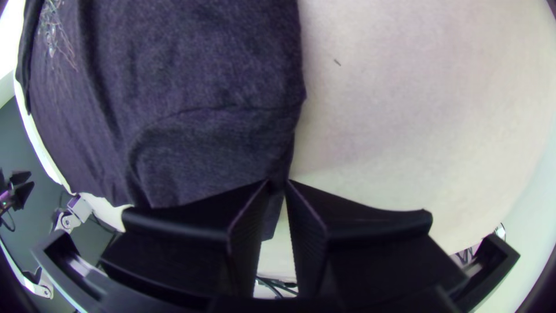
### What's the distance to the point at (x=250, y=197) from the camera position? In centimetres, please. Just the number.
6.8

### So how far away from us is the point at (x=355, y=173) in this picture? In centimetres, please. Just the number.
11.3

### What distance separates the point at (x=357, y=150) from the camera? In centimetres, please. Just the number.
10.3

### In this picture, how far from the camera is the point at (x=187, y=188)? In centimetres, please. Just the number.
13.7

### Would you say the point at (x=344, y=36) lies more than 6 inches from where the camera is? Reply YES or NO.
NO

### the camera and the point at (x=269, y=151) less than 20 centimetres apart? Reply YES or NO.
YES

